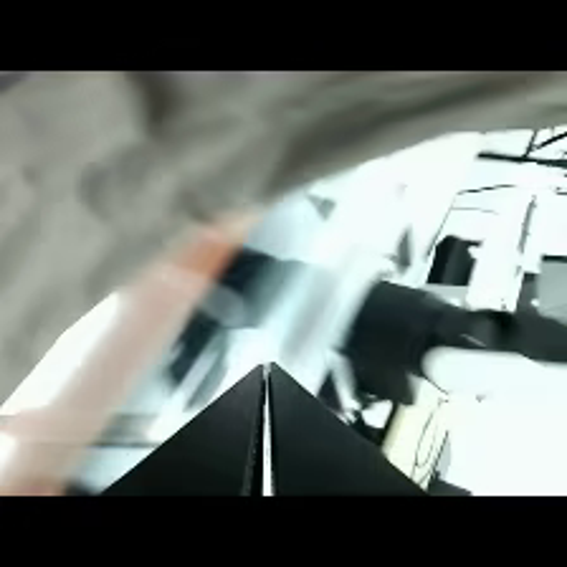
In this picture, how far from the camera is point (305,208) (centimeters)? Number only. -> 55
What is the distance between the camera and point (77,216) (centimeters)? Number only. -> 33
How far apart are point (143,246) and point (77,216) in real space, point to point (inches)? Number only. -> 2
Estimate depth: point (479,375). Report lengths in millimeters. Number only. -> 567
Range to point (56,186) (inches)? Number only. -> 12
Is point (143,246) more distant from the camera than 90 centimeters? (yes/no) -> no
